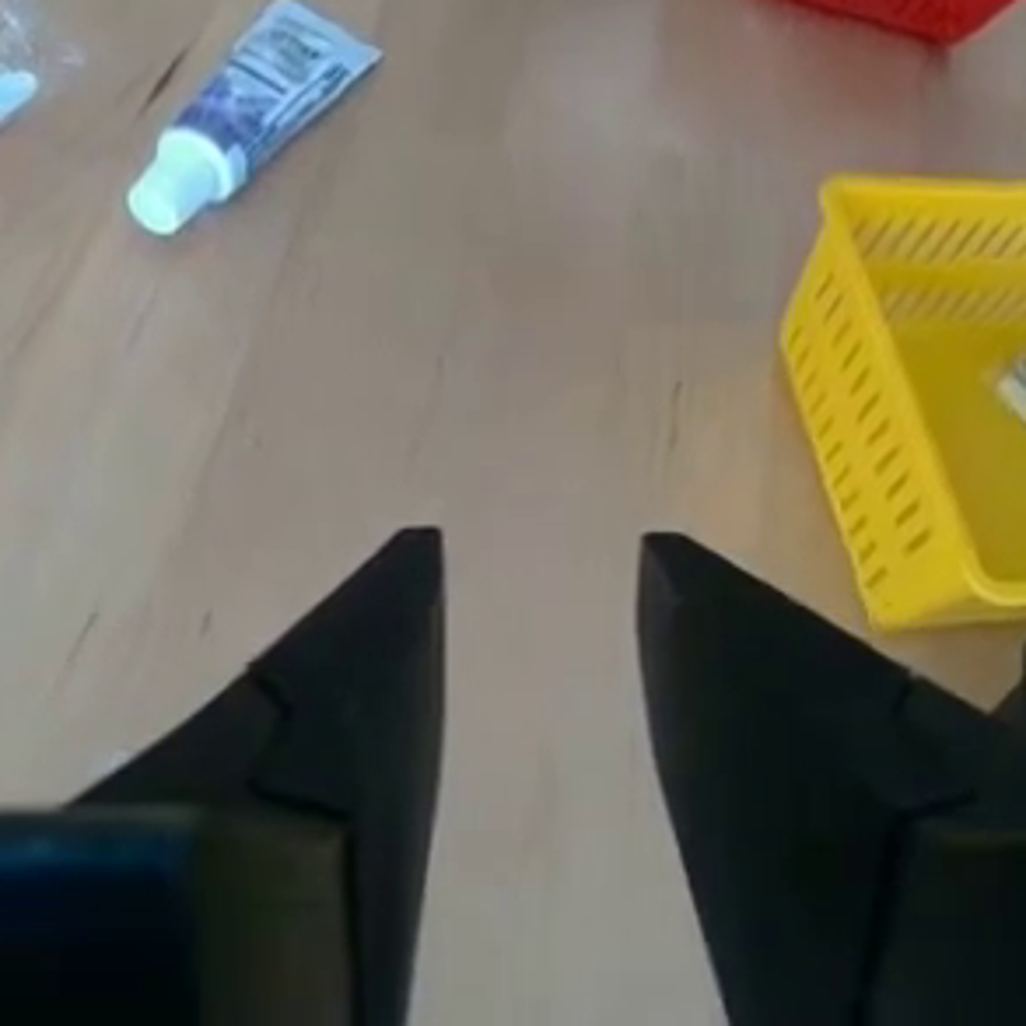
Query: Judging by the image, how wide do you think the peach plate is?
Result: I'd need a view that shows the peach plate, and this one doesn't.
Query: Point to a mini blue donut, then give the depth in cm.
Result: I can't answer that: there isn't a mini blue donut in the photo.
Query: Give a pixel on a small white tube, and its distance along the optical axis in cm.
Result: (x=250, y=110), 30.8 cm
